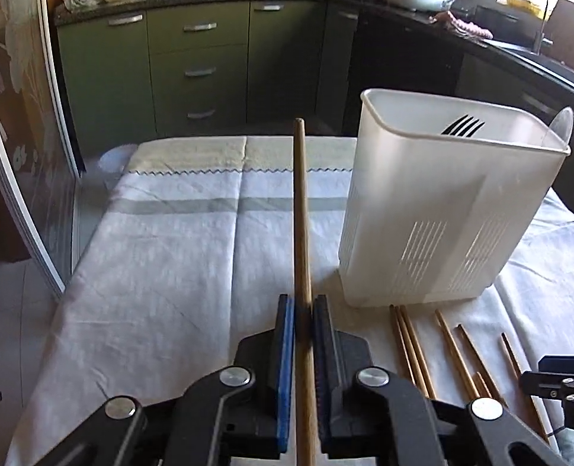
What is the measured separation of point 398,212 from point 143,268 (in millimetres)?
215

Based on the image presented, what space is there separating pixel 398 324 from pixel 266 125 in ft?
5.75

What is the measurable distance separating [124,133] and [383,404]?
69.55 inches

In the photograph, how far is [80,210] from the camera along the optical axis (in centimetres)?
139.0

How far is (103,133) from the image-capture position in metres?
1.52

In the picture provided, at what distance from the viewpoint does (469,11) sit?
1187 millimetres

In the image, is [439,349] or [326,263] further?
[326,263]

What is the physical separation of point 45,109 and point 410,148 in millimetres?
1353

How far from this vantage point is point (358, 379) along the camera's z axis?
3.07 inches

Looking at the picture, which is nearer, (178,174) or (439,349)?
(439,349)

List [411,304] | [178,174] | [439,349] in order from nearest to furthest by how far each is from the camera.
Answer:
1. [439,349]
2. [411,304]
3. [178,174]

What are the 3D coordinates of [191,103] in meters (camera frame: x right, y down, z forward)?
(-0.461, -0.612, 1.617)

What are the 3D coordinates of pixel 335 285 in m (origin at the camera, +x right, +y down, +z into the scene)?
(0.040, 0.044, 0.297)

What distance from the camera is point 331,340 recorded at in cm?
9.5

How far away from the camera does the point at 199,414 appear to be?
0.224ft

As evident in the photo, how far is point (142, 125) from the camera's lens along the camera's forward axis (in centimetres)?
157.8

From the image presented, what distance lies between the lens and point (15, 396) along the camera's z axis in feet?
2.57

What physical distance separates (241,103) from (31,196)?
1.18 meters

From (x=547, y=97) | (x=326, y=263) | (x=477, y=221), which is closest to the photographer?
(x=477, y=221)

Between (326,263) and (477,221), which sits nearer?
(477,221)

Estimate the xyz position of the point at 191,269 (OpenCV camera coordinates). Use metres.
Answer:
(-0.081, 0.031, 0.302)

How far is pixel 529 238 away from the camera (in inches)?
13.83

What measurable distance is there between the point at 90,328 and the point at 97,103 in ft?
4.92
